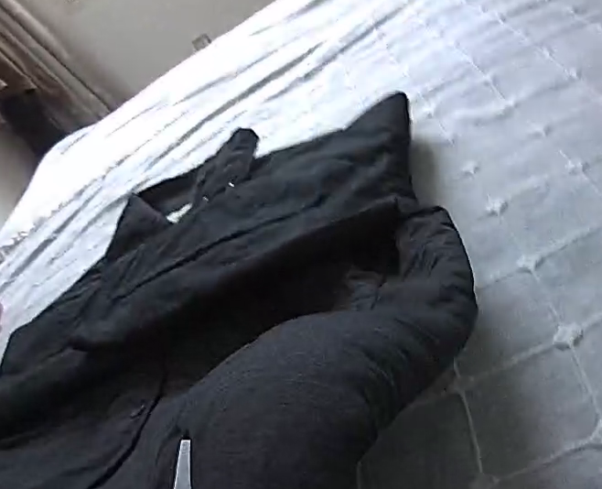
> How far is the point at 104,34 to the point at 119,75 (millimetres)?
About 228 millimetres.
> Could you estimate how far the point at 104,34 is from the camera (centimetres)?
About 252.5 centimetres.
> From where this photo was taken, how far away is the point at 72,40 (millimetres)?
About 2516 millimetres.
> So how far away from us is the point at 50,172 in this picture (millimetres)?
About 1671 millimetres.
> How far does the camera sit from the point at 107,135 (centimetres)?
About 156.1 centimetres.
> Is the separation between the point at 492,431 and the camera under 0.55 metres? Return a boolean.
True
